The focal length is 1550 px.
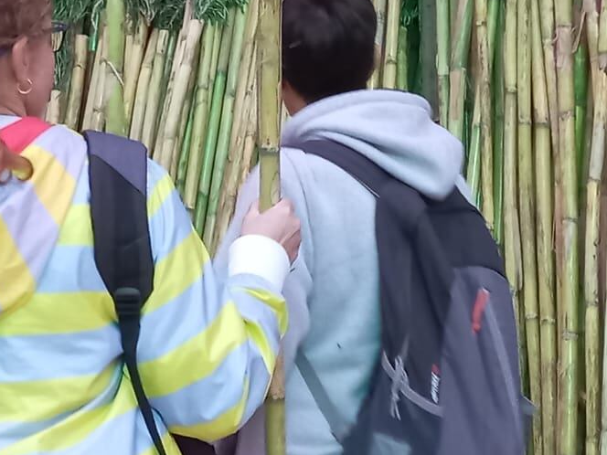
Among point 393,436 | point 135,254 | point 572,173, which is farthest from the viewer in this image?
point 572,173

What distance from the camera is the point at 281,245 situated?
1955 millimetres

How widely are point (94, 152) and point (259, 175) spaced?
408 mm

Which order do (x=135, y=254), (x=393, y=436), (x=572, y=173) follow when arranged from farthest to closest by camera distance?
(x=572, y=173), (x=393, y=436), (x=135, y=254)

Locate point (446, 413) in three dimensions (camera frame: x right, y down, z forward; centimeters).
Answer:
(19, 25, 218)

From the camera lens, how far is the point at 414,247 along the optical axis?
220 centimetres

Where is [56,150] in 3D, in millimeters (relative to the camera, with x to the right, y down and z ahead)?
(-275, -85, 1710)

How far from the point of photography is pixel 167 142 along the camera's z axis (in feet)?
10.5

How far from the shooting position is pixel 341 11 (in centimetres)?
227

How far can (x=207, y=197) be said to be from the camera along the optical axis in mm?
3185

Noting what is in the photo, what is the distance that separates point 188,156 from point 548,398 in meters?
0.87

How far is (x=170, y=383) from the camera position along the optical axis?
5.73ft

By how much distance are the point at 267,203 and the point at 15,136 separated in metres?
0.42

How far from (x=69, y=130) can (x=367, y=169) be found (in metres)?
0.59

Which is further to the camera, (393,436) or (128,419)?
(393,436)

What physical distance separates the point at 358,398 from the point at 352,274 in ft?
0.59

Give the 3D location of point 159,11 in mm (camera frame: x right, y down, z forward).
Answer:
(-312, -470, 3343)

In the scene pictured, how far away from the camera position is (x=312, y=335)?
223cm

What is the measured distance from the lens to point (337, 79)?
2.29m

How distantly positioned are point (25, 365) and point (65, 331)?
0.19 ft

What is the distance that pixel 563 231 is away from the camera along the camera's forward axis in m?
2.99

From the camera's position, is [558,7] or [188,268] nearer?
[188,268]
